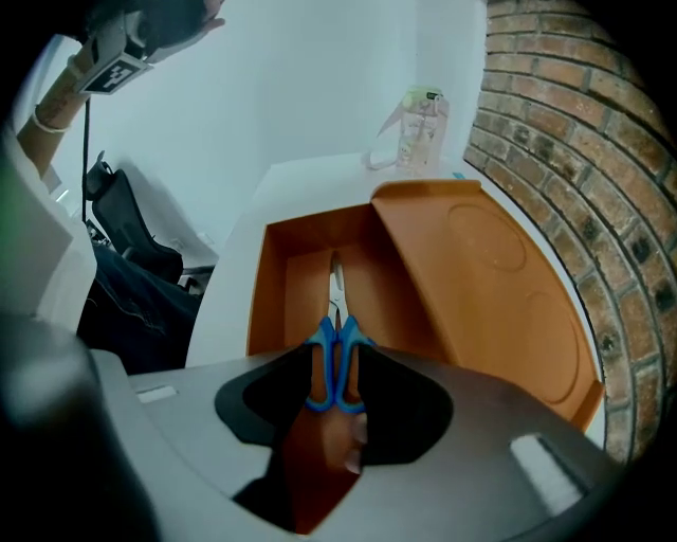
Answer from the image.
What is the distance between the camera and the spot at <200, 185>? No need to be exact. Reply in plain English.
The spot at <200, 185> lies at roughly 475 millimetres from the camera.
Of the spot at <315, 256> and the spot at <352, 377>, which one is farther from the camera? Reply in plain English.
For the spot at <352, 377> versus the spot at <315, 256>, the deeper object is the spot at <315, 256>.
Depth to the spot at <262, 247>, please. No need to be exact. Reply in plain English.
The spot at <262, 247> is at a depth of 135 millimetres.
